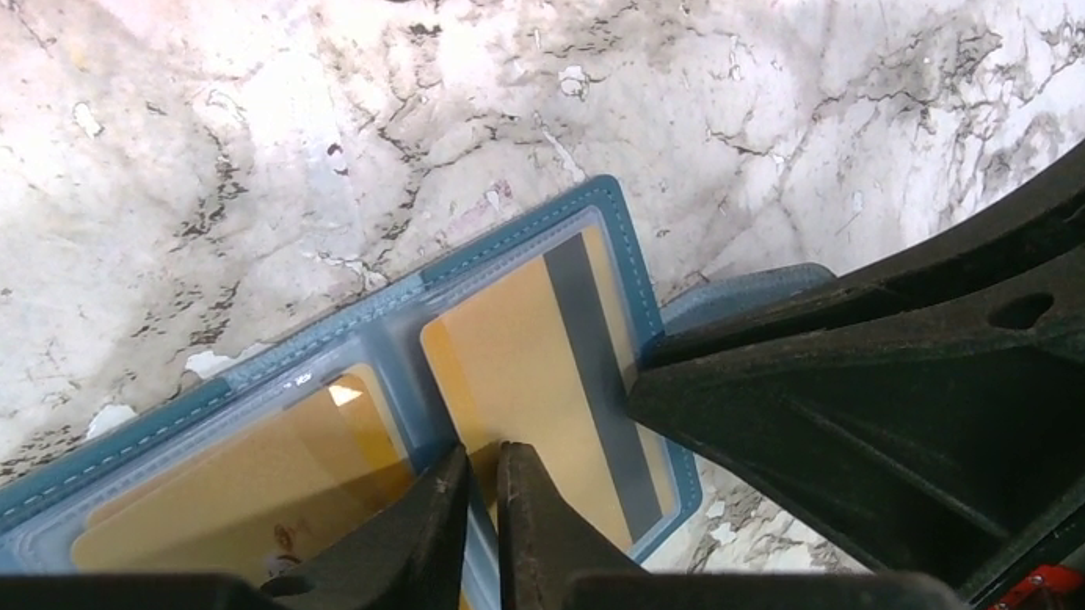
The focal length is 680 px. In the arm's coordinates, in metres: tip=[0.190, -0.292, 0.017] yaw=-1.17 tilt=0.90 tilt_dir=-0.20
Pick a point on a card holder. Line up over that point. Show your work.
Card holder: pixel (480, 356)
Going straight down, the gripper lands at: (465, 448)
Error right in the picture ≈ 0.003 m
Error up in the picture ≈ 0.022 m
Picture right, in the arm's axes = (cos(yaw), sin(yaw)) = (cos(-1.17), sin(-1.17)) = (0.390, -0.921)
Picture up, in the arm's axes = (-sin(yaw), cos(yaw)) = (0.921, 0.390)
Move = error right × picture right + error up × picture up = 0.003 × (0.390, -0.921) + 0.022 × (0.921, 0.390) = (0.021, 0.006) m
New position = tip + move = (0.190, -0.292) + (0.021, 0.006) = (0.211, -0.286) m
Length of the move = √(0.021² + 0.006²) = 0.022 m
Lined up to begin with (within 0.02 m)? 0.022 ≥ 0.02, so no
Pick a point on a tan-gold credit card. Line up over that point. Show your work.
Tan-gold credit card: pixel (532, 347)
Going straight down, the gripper lands at: (465, 448)
Error right in the picture ≈ 0.016 m
Error up in the picture ≈ 0.023 m
Picture right, in the arm's axes = (cos(yaw), sin(yaw)) = (cos(-1.17), sin(-1.17)) = (0.390, -0.921)
Picture up, in the arm's axes = (-sin(yaw), cos(yaw)) = (0.921, 0.390)
Move = error right × picture right + error up × picture up = 0.016 × (0.390, -0.921) + 0.023 × (0.921, 0.390) = (0.027, -0.006) m
New position = tip + move = (0.190, -0.292) + (0.027, -0.006) = (0.217, -0.298) m
Length of the move = √(0.027² + (-0.006)²) = 0.028 m
Lined up to begin with (within 0.02 m)? 0.028 ≥ 0.02, so no
